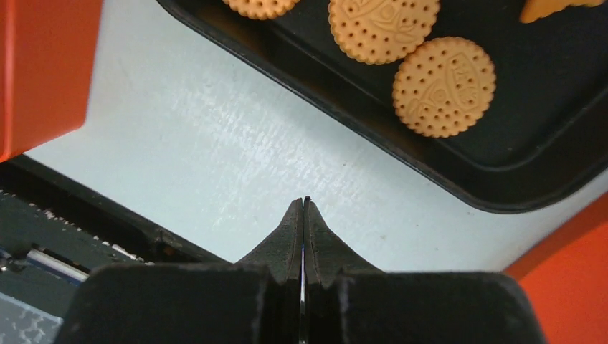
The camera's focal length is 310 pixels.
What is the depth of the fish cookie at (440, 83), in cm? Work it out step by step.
Actual size ~ 4.8 cm
Edges: (408, 55), (479, 118)
Size in the image = sqrt((479 - 408)**2 + (118 - 55)**2) = 95 px
Depth = focal length * actual size / size in the image = 310 * 4.8 / 95 = 15.7 cm
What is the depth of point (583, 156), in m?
0.15
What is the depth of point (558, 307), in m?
0.21
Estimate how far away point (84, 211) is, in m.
0.23
